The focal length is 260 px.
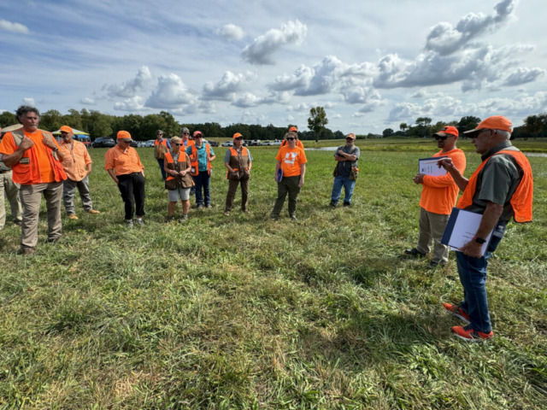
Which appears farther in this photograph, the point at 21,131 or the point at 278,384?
the point at 21,131

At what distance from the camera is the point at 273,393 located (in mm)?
2264

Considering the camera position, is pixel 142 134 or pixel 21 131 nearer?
pixel 21 131

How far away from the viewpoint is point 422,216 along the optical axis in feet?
14.8

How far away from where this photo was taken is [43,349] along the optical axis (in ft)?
8.44

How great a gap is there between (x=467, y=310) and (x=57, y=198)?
6.94 meters

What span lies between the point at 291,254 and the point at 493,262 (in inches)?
140

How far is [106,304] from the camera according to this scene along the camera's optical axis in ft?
10.6

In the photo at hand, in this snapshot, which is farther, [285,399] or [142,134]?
[142,134]

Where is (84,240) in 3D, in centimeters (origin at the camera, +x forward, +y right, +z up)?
(521, -385, -72)

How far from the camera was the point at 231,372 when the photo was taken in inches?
91.9

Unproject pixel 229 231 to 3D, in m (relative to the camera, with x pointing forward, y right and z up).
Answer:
(5.86, -1.01, -0.60)

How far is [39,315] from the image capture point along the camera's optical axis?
3.05 metres

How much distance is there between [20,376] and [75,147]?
20.1 ft

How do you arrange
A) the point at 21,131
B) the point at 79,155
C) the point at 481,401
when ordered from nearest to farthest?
the point at 481,401 → the point at 21,131 → the point at 79,155

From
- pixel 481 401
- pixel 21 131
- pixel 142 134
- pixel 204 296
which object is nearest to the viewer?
pixel 481 401

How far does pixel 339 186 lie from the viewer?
307 inches

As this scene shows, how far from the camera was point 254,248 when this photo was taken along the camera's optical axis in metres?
5.07

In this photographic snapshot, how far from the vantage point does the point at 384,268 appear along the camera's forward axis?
13.9 feet

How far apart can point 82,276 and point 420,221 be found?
563cm

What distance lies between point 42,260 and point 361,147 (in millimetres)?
59697

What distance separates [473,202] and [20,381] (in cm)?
461

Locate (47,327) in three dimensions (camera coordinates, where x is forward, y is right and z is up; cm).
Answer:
(286, -253, -137)
